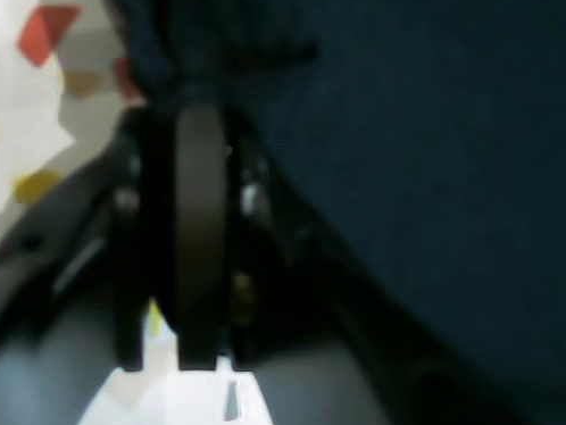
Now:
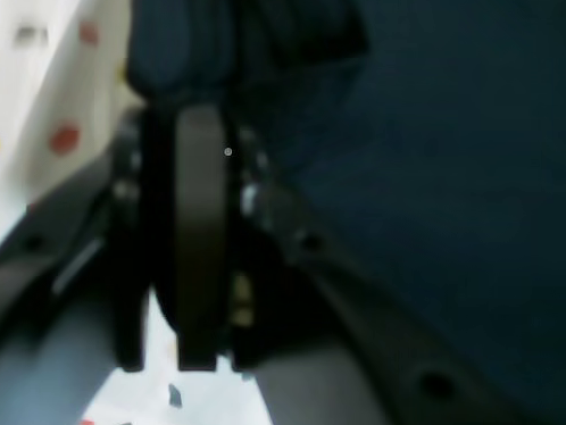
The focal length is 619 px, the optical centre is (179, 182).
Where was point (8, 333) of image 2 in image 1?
on the gripper
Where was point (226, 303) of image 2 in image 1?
on the gripper
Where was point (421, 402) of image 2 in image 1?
on the gripper
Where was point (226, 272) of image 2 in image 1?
on the gripper
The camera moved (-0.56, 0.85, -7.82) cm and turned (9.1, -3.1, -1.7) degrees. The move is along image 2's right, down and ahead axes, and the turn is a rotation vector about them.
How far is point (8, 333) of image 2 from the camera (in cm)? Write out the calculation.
Match in image 1: it moves with the camera, so can't triangulate
Depth by eye ≈ 6.8 cm
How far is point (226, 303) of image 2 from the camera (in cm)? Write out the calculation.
Match in image 1: it moves with the camera, so can't triangulate
Depth by eye ≈ 9.8 cm
